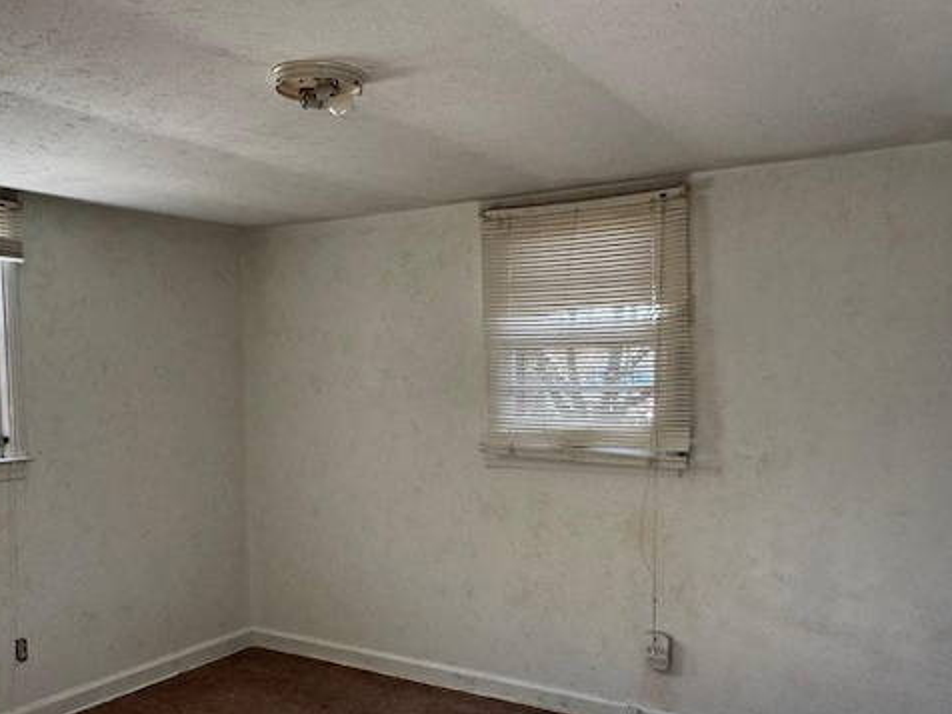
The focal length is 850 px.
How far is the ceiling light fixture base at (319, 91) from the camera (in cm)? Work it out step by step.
Edge pixels: (271, 76), (363, 92)
True span ≈ 23.0 cm
Apparent span = sqrt((363 - 271)^2 + (92 - 76)^2) = 93 px
Depth = focal length * true span / apparent span = 850 * 23.0 / 93 = 210.2 cm
